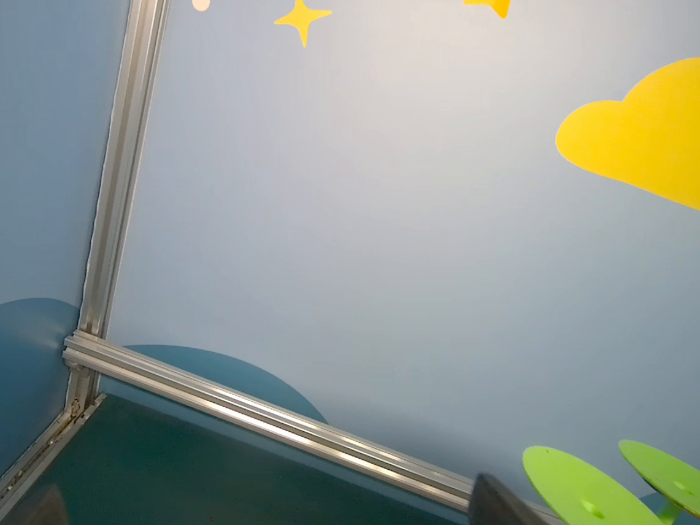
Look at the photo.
Tell me if the spot at pixel 282,476 is nearer to the camera than 10 inches. Return JSON.
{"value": false}
I wonder if the spot at pixel 224,387 is further away from the camera than the spot at pixel 92,32. Return JSON.
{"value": true}
What's the z-distance of the spot at pixel 135,311 from the camera, in inches? Return JSON.
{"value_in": 21.6}
distance the spot at pixel 628,417 and the spot at pixel 282,476
(in inches) Return JSON.
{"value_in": 17.8}
